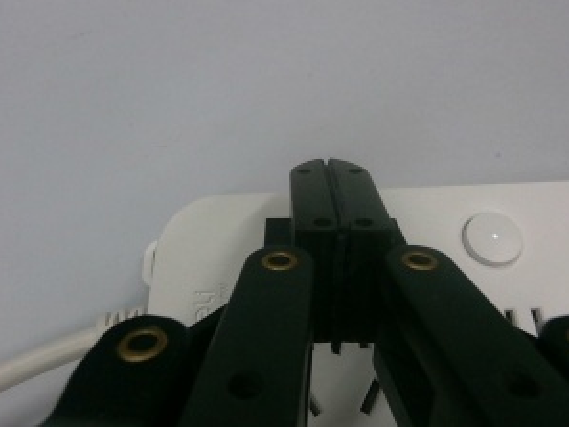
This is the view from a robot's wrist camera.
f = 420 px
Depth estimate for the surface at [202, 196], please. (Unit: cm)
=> 15.5 cm.
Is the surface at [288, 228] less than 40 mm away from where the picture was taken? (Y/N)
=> N.
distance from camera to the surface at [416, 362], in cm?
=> 6.1 cm.
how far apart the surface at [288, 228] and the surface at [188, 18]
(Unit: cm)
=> 15.3 cm.
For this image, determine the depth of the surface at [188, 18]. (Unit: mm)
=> 200 mm.
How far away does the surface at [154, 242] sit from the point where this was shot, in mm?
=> 146 mm.
